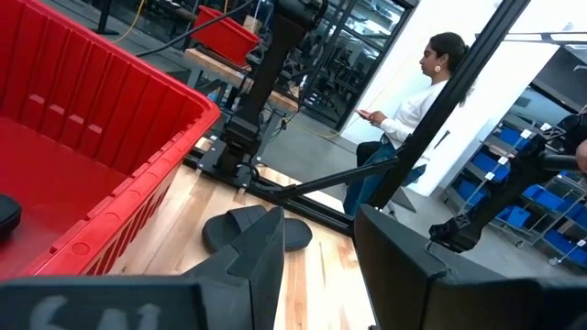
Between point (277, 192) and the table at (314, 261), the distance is 0.20 m.
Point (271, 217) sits 0.09 m from the camera.
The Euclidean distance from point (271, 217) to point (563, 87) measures 6.21 m.
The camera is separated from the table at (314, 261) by 0.62 m.
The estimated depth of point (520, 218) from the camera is 4.88 m.
